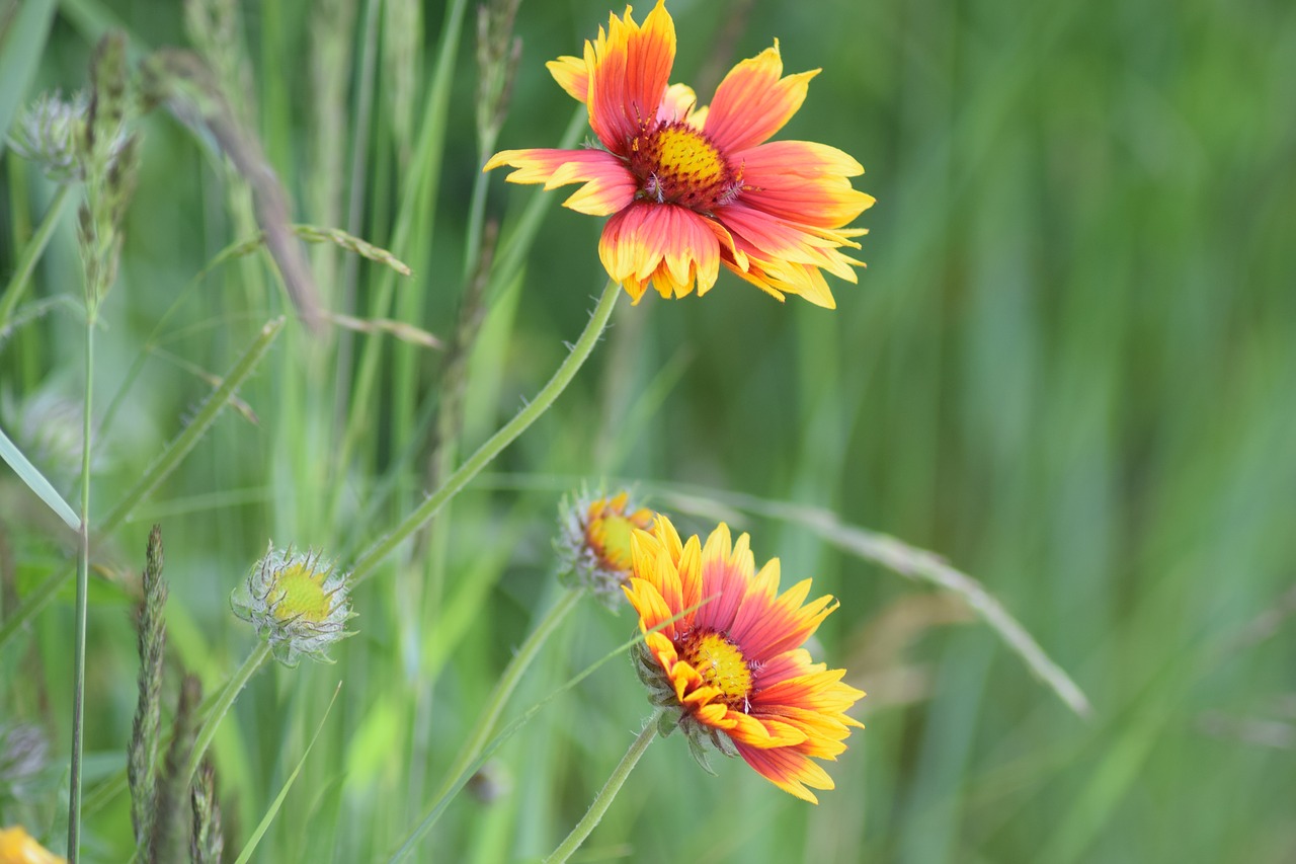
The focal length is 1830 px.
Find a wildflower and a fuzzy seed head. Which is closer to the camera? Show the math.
Wildflower: at (736, 656), depth ≈ 31.8 cm
Fuzzy seed head: at (296, 604), depth ≈ 28.7 cm
Compare the depths: 28.7 < 31.8
Closer to the camera: fuzzy seed head
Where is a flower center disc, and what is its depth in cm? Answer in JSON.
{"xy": [680, 167], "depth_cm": 32.9}
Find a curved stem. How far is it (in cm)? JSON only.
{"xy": [494, 440], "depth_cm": 28.6}
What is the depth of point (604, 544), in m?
0.343
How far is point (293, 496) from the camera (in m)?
0.442
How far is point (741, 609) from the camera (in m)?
0.322
